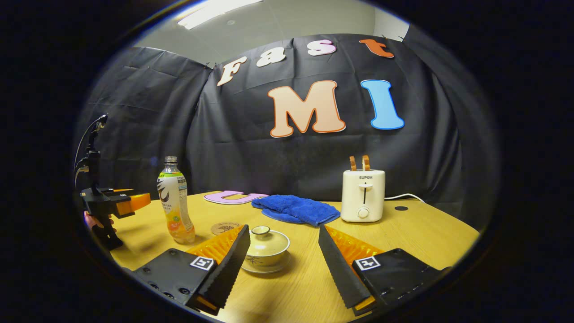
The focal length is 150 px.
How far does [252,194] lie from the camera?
0.879 m

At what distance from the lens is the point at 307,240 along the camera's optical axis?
0.310m

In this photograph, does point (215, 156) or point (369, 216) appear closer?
point (369, 216)

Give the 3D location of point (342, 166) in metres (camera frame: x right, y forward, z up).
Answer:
(0.272, 0.676, -0.009)

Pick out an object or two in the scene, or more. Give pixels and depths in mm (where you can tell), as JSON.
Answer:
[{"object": "white toaster", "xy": [362, 195], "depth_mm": 370}, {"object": "lidded cream teacup", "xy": [267, 246], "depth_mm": 183}, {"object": "round brown coaster", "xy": [224, 228]}, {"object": "pink letter cutout", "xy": [232, 196], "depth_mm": 793}, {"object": "uncapped water bottle", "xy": [176, 205]}, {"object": "crumpled blue cloth", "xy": [293, 209], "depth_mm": 476}]

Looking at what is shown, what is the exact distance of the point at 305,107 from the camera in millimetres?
694

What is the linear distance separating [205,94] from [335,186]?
1.377m

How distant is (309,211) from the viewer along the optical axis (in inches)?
17.27

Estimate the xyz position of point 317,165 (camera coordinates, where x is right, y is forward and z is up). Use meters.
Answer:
(0.155, 0.724, -0.004)

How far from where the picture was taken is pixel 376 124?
0.574 meters

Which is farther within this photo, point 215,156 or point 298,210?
point 215,156

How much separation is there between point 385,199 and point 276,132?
706 millimetres

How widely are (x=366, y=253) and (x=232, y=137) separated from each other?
39.46 inches

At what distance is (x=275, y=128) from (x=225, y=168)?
1.621 ft

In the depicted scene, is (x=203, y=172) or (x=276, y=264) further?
(x=203, y=172)

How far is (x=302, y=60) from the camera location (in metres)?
0.700

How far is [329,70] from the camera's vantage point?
637mm

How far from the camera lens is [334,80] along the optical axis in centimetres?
63.0
